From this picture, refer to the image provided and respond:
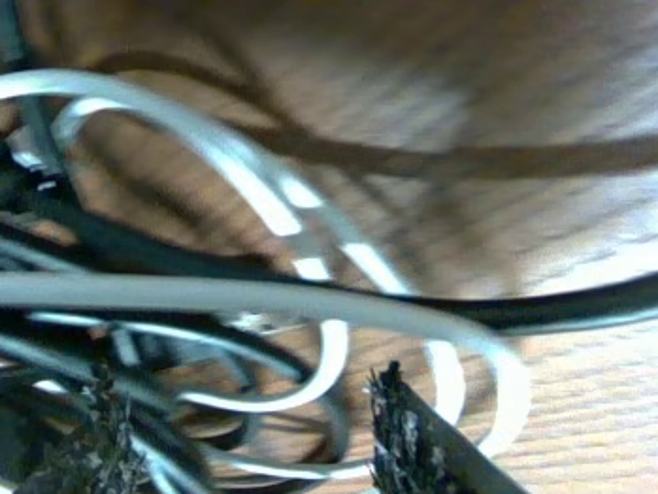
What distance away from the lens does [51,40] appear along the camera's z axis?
0.088 metres

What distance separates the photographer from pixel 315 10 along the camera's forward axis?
0.244 ft

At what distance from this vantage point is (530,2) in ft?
0.224

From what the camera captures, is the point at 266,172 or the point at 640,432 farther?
the point at 640,432

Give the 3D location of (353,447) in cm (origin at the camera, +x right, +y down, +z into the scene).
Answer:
(0.5, 4.8, 15.2)

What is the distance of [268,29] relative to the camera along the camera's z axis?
0.078m

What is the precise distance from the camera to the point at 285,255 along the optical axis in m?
0.108

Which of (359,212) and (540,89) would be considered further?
(359,212)

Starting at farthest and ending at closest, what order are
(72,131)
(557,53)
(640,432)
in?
(640,432) → (72,131) → (557,53)

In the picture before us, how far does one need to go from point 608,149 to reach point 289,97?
0.132 feet

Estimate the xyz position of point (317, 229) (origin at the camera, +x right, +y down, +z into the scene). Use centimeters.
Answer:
(-0.2, -0.3, 9.5)

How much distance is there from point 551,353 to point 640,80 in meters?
0.051

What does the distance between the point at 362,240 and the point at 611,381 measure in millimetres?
48

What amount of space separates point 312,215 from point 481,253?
0.026m

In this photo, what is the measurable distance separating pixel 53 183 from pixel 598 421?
0.338 feet

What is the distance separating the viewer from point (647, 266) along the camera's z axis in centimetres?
9.0

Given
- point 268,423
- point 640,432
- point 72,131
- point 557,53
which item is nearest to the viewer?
point 557,53

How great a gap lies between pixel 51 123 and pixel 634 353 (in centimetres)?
9.8

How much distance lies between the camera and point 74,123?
9.5cm

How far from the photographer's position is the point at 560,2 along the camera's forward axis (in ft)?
0.221

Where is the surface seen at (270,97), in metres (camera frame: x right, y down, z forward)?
(-0.008, -0.021, 0.086)

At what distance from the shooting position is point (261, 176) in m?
0.087
